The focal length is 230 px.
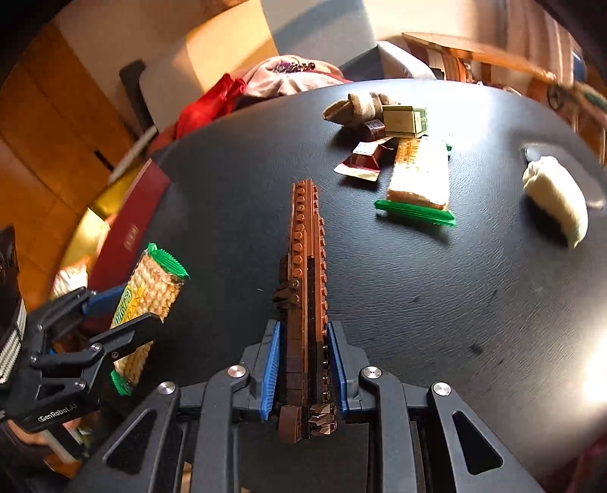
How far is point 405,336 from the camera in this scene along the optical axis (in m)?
0.12

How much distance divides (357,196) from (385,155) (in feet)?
0.21

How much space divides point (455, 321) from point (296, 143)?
0.25 m

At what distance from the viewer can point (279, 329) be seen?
10.9cm

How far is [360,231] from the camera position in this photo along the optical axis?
0.17 meters

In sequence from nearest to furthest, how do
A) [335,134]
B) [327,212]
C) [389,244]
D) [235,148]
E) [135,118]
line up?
[389,244] < [327,212] < [335,134] < [235,148] < [135,118]

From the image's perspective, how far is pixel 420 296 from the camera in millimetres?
131

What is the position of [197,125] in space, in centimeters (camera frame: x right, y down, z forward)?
(-32.7, -43.4, 57.7)

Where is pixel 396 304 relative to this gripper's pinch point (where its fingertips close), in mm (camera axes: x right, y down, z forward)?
(56, -12, 4)

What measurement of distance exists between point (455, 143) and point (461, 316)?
0.626ft

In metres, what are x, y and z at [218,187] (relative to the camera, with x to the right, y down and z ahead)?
(-0.102, -0.094, 0.260)

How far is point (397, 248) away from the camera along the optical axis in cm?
15.2

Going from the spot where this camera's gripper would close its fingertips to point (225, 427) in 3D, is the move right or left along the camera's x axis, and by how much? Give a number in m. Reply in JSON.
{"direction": "left", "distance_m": 0.023}

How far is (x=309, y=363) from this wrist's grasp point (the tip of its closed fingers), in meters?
0.03

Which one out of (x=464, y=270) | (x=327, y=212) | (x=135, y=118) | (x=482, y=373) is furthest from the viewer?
(x=135, y=118)

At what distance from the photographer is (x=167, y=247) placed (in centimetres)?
23.6

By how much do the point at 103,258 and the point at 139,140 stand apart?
109.0cm

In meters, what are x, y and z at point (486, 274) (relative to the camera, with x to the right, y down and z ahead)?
(0.123, 0.006, 0.120)

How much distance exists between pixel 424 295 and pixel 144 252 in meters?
0.20

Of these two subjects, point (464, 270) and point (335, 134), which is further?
point (335, 134)

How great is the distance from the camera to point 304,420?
0.09m

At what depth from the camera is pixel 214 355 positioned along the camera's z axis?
0.15m

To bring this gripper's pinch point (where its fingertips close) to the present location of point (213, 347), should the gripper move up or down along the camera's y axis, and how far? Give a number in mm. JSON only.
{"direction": "down", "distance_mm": 25}

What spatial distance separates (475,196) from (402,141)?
8.2 centimetres

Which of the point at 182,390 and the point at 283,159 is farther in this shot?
the point at 283,159

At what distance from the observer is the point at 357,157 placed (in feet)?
0.63

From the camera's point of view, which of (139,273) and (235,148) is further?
(235,148)
